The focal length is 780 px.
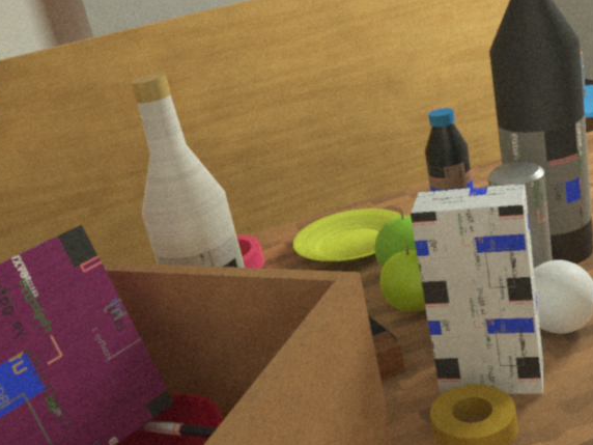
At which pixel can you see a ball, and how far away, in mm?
(564, 296), 679 mm

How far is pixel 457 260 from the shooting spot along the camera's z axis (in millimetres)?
613

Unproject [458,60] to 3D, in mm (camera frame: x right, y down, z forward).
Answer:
(277, -276, 1319)

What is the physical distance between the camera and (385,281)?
789 millimetres

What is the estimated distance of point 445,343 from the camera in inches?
25.59

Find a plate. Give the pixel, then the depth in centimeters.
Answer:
(343, 235), 100.5 centimeters

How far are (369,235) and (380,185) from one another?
38.3 cm

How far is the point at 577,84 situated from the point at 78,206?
788 millimetres

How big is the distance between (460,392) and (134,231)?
0.756 m

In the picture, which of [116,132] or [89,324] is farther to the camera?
[116,132]

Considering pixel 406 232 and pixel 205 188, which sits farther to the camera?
pixel 406 232

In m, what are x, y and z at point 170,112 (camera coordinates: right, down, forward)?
(-0.106, -0.093, 0.659)

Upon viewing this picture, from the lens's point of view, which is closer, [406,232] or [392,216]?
[406,232]

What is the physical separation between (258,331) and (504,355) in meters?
0.207

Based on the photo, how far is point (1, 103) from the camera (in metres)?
1.152

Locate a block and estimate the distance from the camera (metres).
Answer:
(388, 355), 0.702 metres

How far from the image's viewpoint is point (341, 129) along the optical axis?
130.5 cm

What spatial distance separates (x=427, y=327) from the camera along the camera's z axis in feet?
2.540

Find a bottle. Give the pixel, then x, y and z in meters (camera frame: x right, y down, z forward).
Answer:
(544, 107), at (0.244, -0.113, 0.756)

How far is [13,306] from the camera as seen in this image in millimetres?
526

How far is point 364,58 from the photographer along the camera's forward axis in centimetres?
127.4
